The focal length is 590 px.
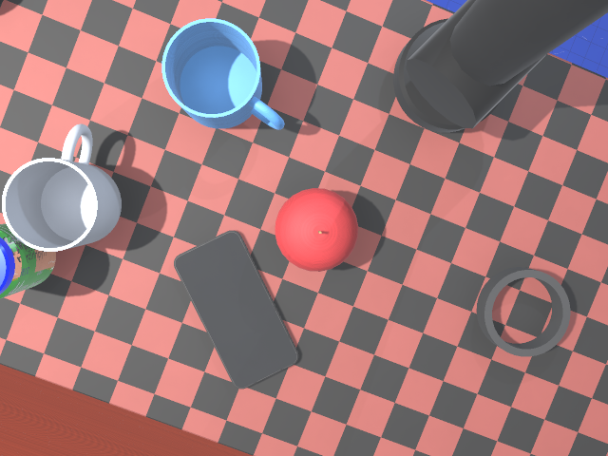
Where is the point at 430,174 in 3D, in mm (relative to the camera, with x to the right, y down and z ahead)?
(135, -57, 625)

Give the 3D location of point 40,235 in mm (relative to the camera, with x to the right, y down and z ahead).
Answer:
(-254, 7, 565)

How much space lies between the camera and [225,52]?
0.60m

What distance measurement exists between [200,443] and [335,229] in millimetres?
560

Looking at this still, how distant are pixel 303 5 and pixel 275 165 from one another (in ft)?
0.55

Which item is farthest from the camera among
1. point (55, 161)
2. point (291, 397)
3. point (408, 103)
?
point (291, 397)

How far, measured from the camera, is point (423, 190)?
626 millimetres

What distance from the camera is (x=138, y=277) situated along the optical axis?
61.4 cm

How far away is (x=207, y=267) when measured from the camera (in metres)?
0.61

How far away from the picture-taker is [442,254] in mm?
630

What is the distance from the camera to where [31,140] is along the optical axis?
602mm

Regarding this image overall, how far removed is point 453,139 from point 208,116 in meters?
0.27

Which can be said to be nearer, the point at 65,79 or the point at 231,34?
the point at 231,34

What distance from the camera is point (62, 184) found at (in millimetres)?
602

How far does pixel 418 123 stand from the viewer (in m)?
0.61

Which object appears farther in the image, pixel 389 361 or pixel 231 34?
pixel 389 361

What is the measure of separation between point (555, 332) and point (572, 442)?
0.440 feet
